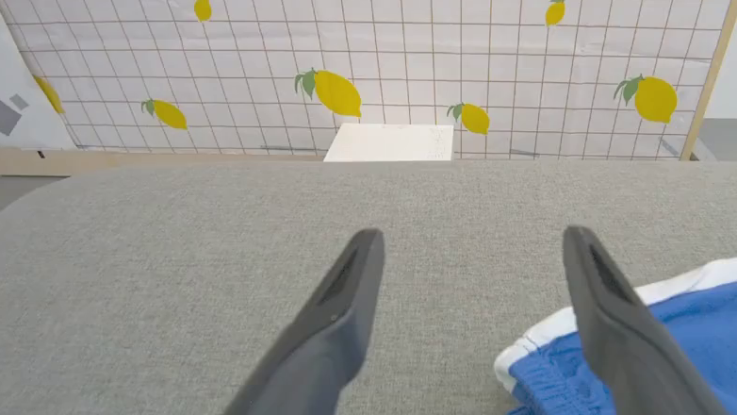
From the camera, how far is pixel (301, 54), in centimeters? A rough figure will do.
About 85 cm.

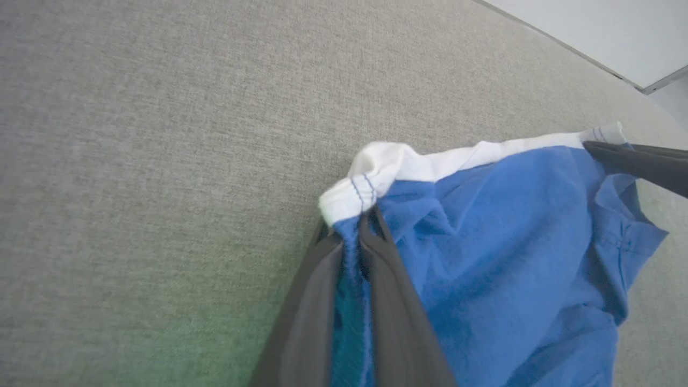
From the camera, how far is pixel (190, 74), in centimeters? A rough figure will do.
About 12 cm.

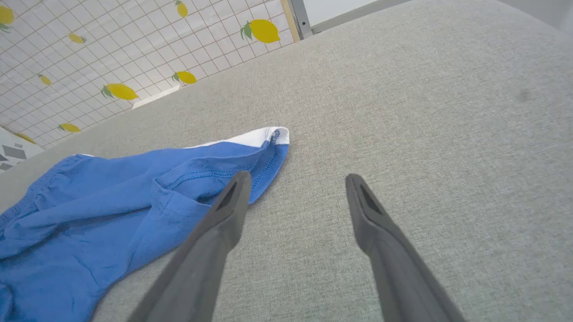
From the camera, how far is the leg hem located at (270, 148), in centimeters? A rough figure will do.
About 22 cm.

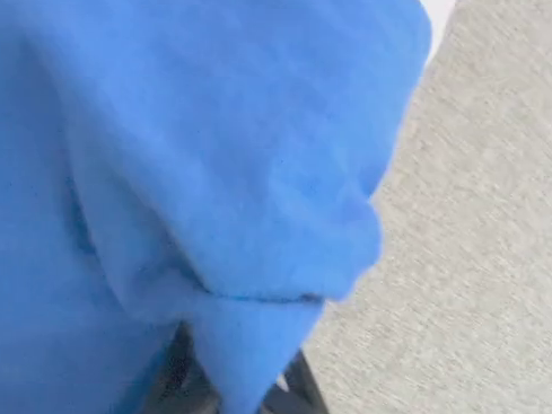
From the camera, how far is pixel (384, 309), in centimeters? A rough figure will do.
About 19 cm.

